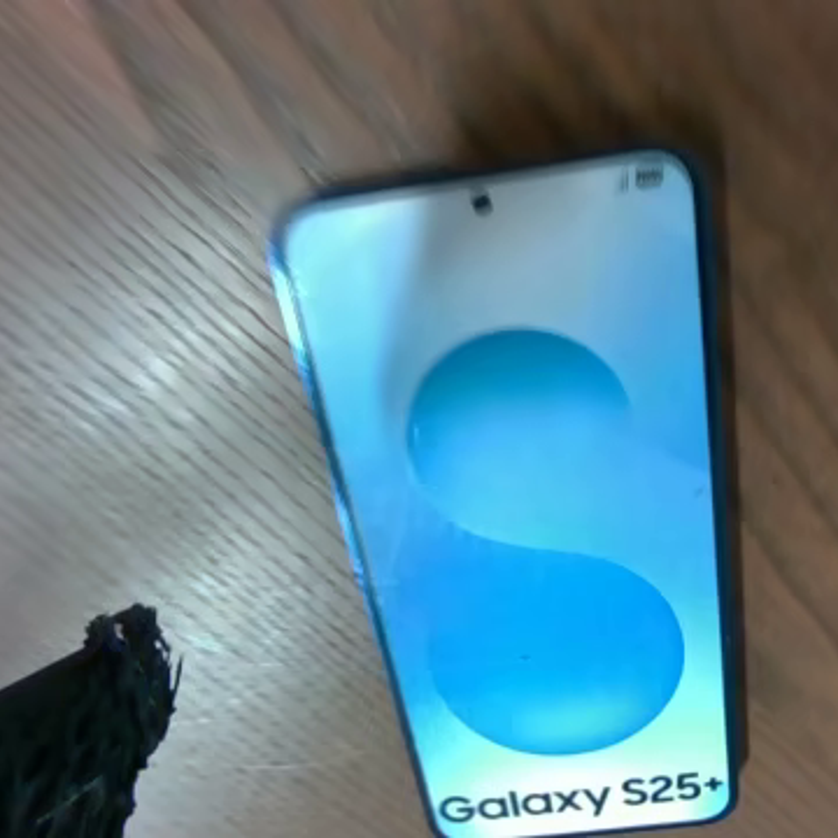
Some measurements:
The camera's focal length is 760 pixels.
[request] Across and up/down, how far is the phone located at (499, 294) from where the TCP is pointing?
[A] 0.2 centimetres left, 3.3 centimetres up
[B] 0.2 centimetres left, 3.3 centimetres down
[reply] [A] 0.2 centimetres left, 3.3 centimetres up
